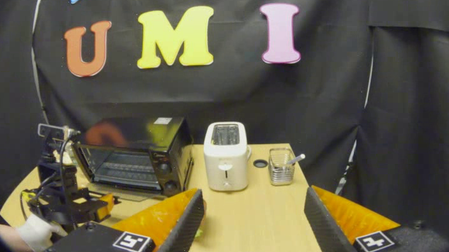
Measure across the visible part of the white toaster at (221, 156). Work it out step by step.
Real size: about 12.4 cm
Endpoints: (204, 156), (249, 156)
Size in pixels = 249 - 204 = 45 px
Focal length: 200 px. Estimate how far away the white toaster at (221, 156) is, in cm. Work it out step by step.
Distance = focal length * real size / size in pixels = 200 * 12.4 / 45 = 55.1 cm
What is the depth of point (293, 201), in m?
0.542
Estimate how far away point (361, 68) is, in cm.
85.5
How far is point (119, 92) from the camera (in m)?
0.851
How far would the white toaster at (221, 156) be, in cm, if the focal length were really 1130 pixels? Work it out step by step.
Distance = focal length * real size / size in pixels = 1130 * 12.4 / 45 = 311.4 cm
